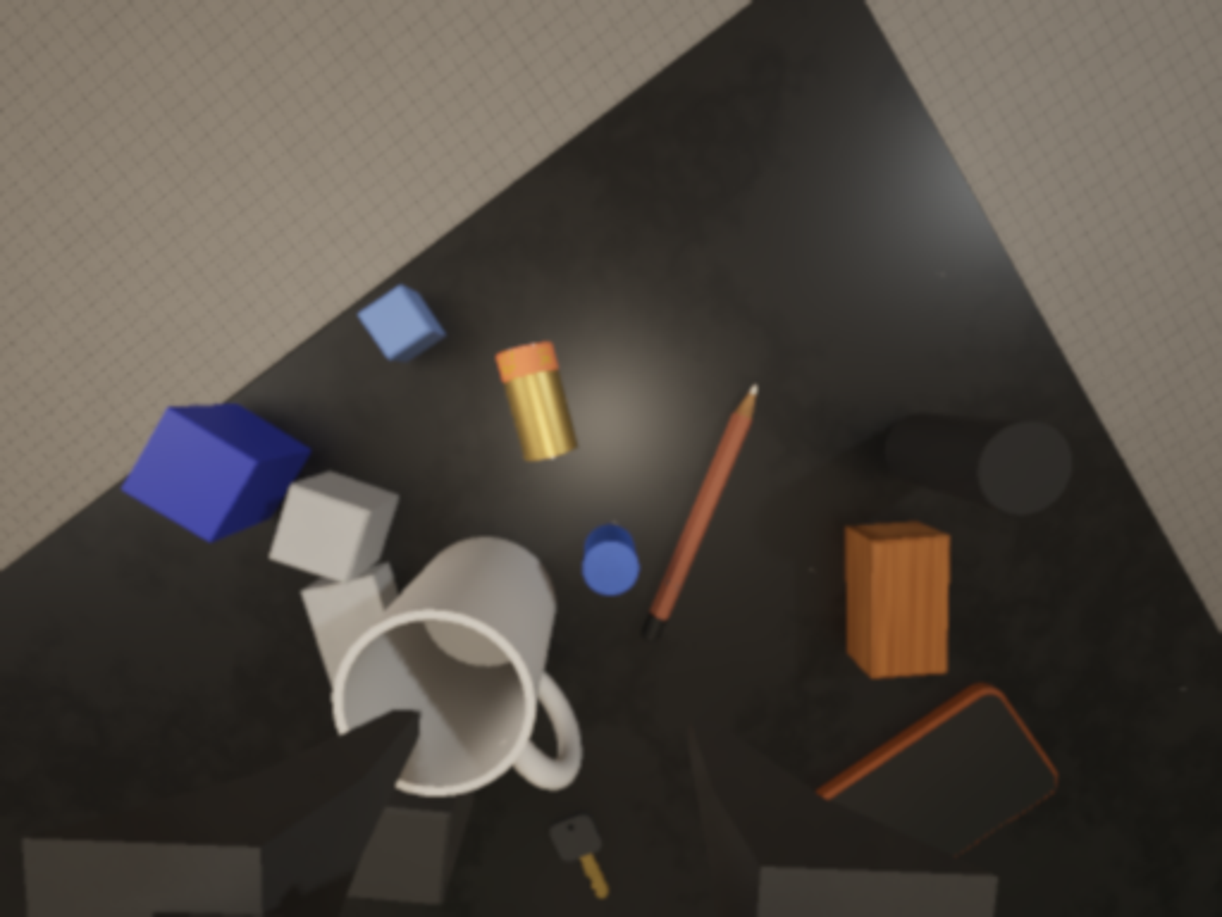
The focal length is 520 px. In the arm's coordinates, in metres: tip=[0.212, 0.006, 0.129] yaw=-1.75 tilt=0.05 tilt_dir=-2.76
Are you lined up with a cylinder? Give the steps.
Cylinder: pixel (609, 559)
Where the gripper would land: (579, 535)
Error right in the image ≈ 0.015 m
Error up in the image ≈ -0.002 m
Image right, in the arm's axes = (cos(yaw), sin(yaw)) = (cos(-1.75), sin(-1.75)) = (-0.178, -0.984)
Image up, in the arm's axes = (-sin(yaw), cos(yaw)) = (0.984, -0.178)
Move = error right × image right + error up × image up = 0.015 × (-0.178, -0.984) + (-0.002) × (0.984, -0.178) = (-0.005, -0.014) m
Goal = tip + move = (0.212, 0.006) + (-0.005, -0.014) = (0.207, -0.008) m
Distance to move = √((-0.005)² + (-0.014)²) = 0.015 m
Lined up (within 0.02 m)? 0.015 < 0.02, so yes
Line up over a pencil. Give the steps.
Pencil: pixel (700, 519)
Where the gripper would land: (579, 535)
Error right in the image ≈ 0.059 m
Error up in the image ≈ 0.013 m
Image right, in the arm's axes = (cos(yaw), sin(yaw)) = (cos(-1.75), sin(-1.75)) = (-0.178, -0.984)
Image up, in the arm's axes = (-sin(yaw), cos(yaw)) = (0.984, -0.178)
Move = error right × image right + error up × image up = 0.059 × (-0.178, -0.984) + 0.013 × (0.984, -0.178) = (0.002, -0.060) m
Goal = tip + move = (0.212, 0.006) + (0.002, -0.060) = (0.214, -0.054) m
Distance to move = √(0.002² + (-0.060)²) = 0.060 m
Lined up to begin with (within 0.02 m)? 0.060 ≥ 0.02, so no
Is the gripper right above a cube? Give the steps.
Cube: pixel (332, 526)
Where the gripper would land: (579, 535)
Error right in the image ≈ -0.107 m
Error up in the image ≈ 0.011 m
Image right, in the arm's axes = (cos(yaw), sin(yaw)) = (cos(-1.75), sin(-1.75)) = (-0.178, -0.984)
Image up, in the arm's axes = (-sin(yaw), cos(yaw)) = (0.984, -0.178)
Move = error right × image right + error up × image up = -0.107 × (-0.178, -0.984) + 0.011 × (0.984, -0.178) = (0.030, 0.103) m
Goal = tip + move = (0.212, 0.006) + (0.030, 0.103) = (0.242, 0.109) m
Distance to move = √(0.030² + 0.103²) = 0.107 m
Lined up (within 0.02 m)? 0.107 ≥ 0.02, so no
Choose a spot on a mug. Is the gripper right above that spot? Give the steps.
Mug: pixel (464, 672)
Where the gripper would land: (579, 535)
Error right in the image ≈ -0.056 m
Error up in the image ≈ -0.068 m
Image right, in the arm's axes = (cos(yaw), sin(yaw)) = (cos(-1.75), sin(-1.75)) = (-0.178, -0.984)
Image up, in the arm's axes = (-sin(yaw), cos(yaw)) = (0.984, -0.178)
Move = error right × image right + error up × image up = -0.056 × (-0.178, -0.984) + (-0.068) × (0.984, -0.178) = (-0.057, 0.067) m
Goal = tip + move = (0.212, 0.006) + (-0.057, 0.067) = (0.155, 0.073) m
Distance to move = √((-0.057)² + 0.067²) = 0.088 m
Lined up (within 0.02 m)? 0.088 ≥ 0.02, so no
